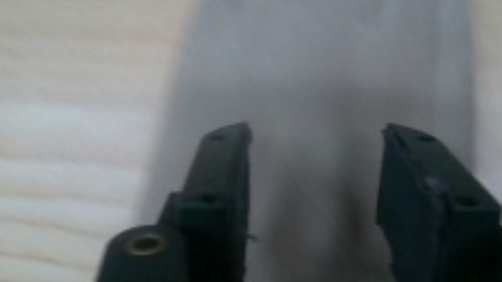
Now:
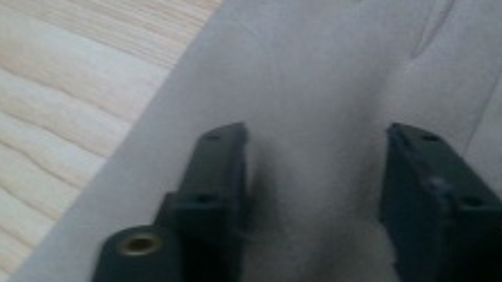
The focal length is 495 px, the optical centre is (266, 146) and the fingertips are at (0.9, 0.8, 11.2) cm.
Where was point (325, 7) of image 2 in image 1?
[274, 20]
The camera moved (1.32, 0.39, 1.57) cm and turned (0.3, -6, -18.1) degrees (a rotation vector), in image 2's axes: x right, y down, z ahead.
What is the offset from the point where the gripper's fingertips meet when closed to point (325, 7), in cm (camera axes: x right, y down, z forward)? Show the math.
In image 1: (274, 20)
Lens distortion: small
Without the rotation = (274, 20) rotated by (-0.3, 6, 18.1) degrees = (364, 38)
Parallax in x = 364 - 325 = 39 px
Pixels from centre = 364 - 266 = 98 px
Depth = (focal length * move right - pixels from centre * move ahead) / parallax = (495 * 1.32 - 98 * 1.57) / 39 = (653.4 - 153.86) / 39 = 499.54 / 39 = 12.8 cm
Right of the camera = (x - centre x) * depth / focal length = (325 - 266) * 12.8 / 495 = 1.5 cm
Down from the camera = (y - centre y) * depth / focal length = (7 - 146) * 12.8 / 495 = -3.6 cm
Offset = (right, down, depth) - fingertips = (1.5, -3.6, 12.8) - (0.9, 0.8, 11.2) = (0.6, -4.4, 1.6) cm
Would the fingertips close on that exact spot? no
